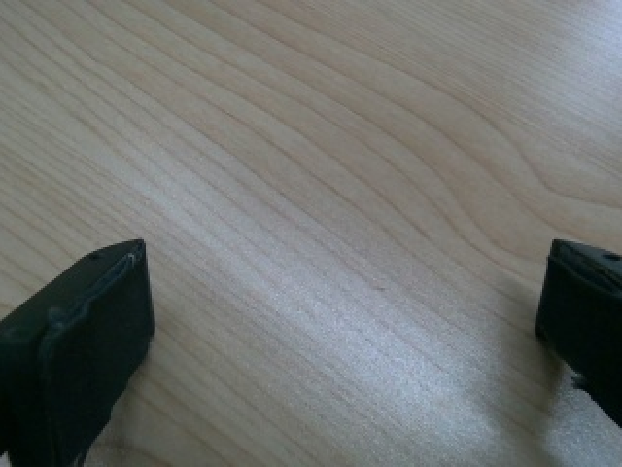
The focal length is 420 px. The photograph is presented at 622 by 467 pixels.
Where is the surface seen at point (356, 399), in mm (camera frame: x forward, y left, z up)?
(92, -10, -36)

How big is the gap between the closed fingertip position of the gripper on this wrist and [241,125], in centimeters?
5.0

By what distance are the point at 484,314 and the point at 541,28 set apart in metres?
0.11

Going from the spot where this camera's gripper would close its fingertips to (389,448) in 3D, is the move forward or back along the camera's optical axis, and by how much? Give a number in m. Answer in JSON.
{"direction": "back", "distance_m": 0.025}

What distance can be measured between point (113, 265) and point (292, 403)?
0.05 m

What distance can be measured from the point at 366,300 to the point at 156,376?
51 millimetres

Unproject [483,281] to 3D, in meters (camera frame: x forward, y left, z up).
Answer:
(0.105, -0.043, -0.012)

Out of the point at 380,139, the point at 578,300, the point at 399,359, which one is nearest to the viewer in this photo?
the point at 578,300

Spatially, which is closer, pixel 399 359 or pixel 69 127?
pixel 399 359

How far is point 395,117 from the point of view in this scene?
0.422ft

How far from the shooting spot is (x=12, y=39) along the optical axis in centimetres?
14.5

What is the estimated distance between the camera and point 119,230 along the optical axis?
11.1 cm

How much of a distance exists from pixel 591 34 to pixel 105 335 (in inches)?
6.86

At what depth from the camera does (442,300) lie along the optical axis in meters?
0.10

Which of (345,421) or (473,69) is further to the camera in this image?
(473,69)

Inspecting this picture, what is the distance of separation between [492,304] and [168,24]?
139 millimetres

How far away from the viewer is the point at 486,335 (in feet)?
0.32

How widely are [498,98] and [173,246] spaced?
107 millimetres

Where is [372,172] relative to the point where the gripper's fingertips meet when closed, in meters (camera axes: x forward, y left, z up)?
(0.007, -0.010, 0.024)

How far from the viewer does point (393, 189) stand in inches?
4.60

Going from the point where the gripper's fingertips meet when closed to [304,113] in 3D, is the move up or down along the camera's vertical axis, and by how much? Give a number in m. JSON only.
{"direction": "up", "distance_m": 0.043}

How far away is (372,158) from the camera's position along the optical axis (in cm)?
12.2

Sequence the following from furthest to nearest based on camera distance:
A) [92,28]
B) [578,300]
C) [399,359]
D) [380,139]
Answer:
[92,28] > [380,139] > [399,359] > [578,300]

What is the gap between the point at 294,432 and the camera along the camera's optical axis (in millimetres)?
89

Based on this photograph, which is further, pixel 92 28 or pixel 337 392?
pixel 92 28

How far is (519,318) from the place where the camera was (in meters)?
0.10

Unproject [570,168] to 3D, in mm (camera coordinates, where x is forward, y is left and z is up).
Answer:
(120, -74, 19)
